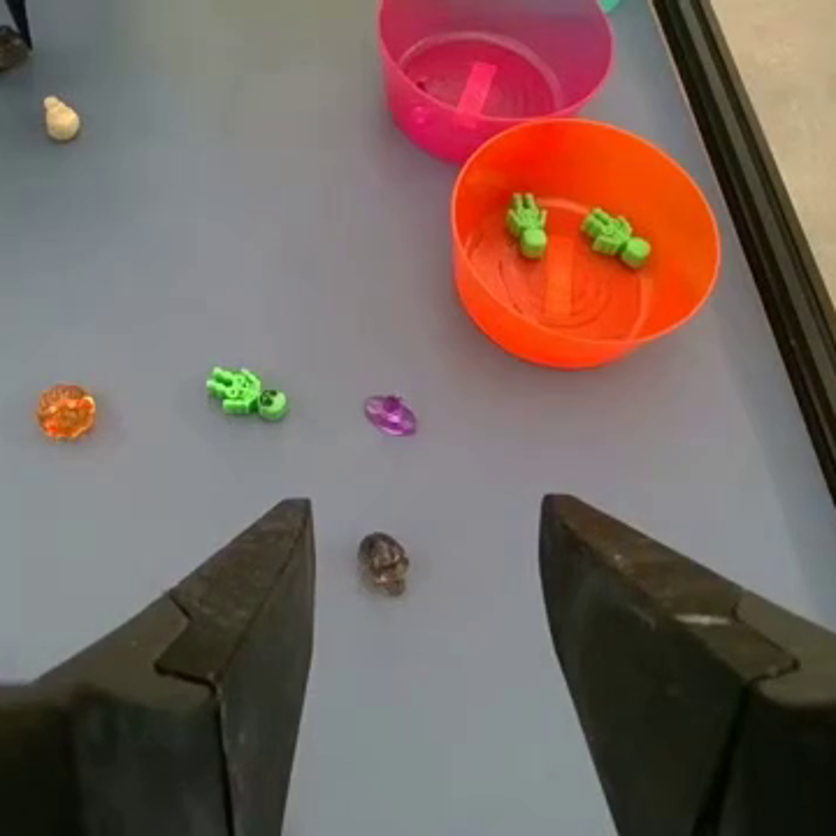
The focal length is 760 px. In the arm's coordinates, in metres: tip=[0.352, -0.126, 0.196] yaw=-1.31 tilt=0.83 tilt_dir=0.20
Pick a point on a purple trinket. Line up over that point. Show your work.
Purple trinket: pixel (388, 414)
Spot straight below the gripper: (344, 697)
Gap right in the picture ≈ 0.017 m
Gap up in the picture ≈ 0.115 m
Picture right, in the arm's axes = (cos(yaw), sin(yaw)) = (cos(-1.31), sin(-1.31)) = (0.258, -0.966)
Picture up, in the arm's axes = (-sin(yaw), cos(yaw)) = (0.966, 0.258)
Move = gap right × picture right + gap up × picture up = 0.017 × (0.258, -0.966) + 0.115 × (0.966, 0.258) = (0.115, 0.013) m
Goal = tip + move = (0.352, -0.126) + (0.115, 0.013) = (0.467, -0.113) m
Distance to move = √(0.115² + 0.013²) = 0.116 m
Lined up before the move (within 0.02 m)? 0.116 ≥ 0.02, so no
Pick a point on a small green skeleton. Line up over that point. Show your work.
Small green skeleton: pixel (523, 219)
Spot straight below the gripper: (344, 697)
Gap right in the picture ≈ 0.082 m
Gap up in the picture ≈ 0.214 m
Picture right, in the arm's axes = (cos(yaw), sin(yaw)) = (cos(-1.31), sin(-1.31)) = (0.258, -0.966)
Picture up, in the arm's axes = (-sin(yaw), cos(yaw)) = (0.966, 0.258)
Move = gap right × picture right + gap up × picture up = 0.082 × (0.258, -0.966) + 0.214 × (0.966, 0.258) = (0.228, -0.024) m
Goal = tip + move = (0.352, -0.126) + (0.228, -0.024) = (0.580, -0.150) m
Distance to move = √(0.228² + (-0.024)²) = 0.229 m
Lined up before the move (within 0.02 m)? 0.229 ≥ 0.02, so no
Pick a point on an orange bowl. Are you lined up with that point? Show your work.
Orange bowl: pixel (570, 310)
Spot straight below the gripper: (344, 697)
Gap right in the picture ≈ 0.104 m
Gap up in the picture ≈ 0.172 m
Picture right, in the arm's axes = (cos(yaw), sin(yaw)) = (cos(-1.31), sin(-1.31)) = (0.258, -0.966)
Picture up, in the arm's axes = (-sin(yaw), cos(yaw)) = (0.966, 0.258)
Move = gap right × picture right + gap up × picture up = 0.104 × (0.258, -0.966) + 0.172 × (0.966, 0.258) = (0.193, -0.056) m
Goal = tip + move = (0.352, -0.126) + (0.193, -0.056) = (0.545, -0.182) m
Distance to move = √(0.193² + (-0.056)²) = 0.201 m
Lined up (within 0.02 m)? 0.201 ≥ 0.02, so no
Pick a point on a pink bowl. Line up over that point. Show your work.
Pink bowl: pixel (498, 61)
Spot straight below the gripper: (344, 697)
Gap right in the picture ≈ 0.080 m
Gap up in the picture ≈ 0.330 m
Picture right, in the arm's axes = (cos(yaw), sin(yaw)) = (cos(-1.31), sin(-1.31)) = (0.258, -0.966)
Picture up, in the arm's axes = (-sin(yaw), cos(yaw)) = (0.966, 0.258)
Move = gap right × picture right + gap up × picture up = 0.080 × (0.258, -0.966) + 0.330 × (0.966, 0.258) = (0.339, 0.008) m
Goal = tip + move = (0.352, -0.126) + (0.339, 0.008) = (0.691, -0.118) m
Distance to move = √(0.339² + 0.008²) = 0.339 m
Lined up before the move (within 0.02 m)? 0.339 ≥ 0.02, so no
